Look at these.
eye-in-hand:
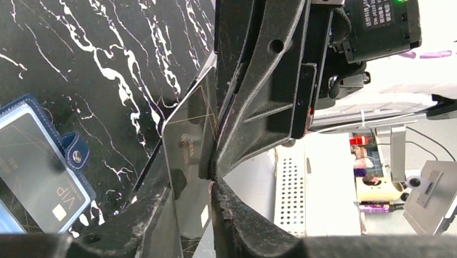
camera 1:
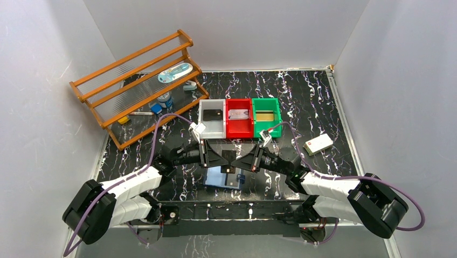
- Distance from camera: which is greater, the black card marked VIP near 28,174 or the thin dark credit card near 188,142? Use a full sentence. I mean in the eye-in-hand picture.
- Of the black card marked VIP near 28,174 and the thin dark credit card near 188,142, the one farther from the camera is the black card marked VIP.
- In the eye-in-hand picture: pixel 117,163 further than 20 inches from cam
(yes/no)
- No.
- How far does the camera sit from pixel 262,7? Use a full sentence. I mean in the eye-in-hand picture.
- The estimated depth of pixel 262,7 from the camera is 7.6 inches.
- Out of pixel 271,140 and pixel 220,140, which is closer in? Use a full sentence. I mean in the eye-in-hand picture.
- Checking pixel 271,140 against pixel 220,140, the one with less depth is pixel 220,140.
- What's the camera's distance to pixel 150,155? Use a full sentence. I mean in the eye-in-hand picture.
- The z-distance from the camera to pixel 150,155 is 14.5 inches.
